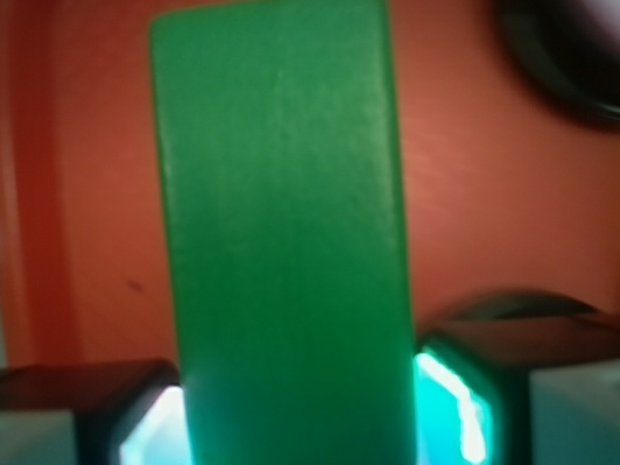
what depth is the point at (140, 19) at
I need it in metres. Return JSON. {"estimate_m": 0.124}
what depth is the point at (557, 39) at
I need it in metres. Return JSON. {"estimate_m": 0.104}
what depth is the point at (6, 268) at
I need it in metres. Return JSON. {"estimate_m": 0.116}
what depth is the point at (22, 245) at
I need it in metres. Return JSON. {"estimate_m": 0.117}
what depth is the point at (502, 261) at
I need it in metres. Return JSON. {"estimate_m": 0.126}
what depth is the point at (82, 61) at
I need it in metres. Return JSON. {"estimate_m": 0.124}
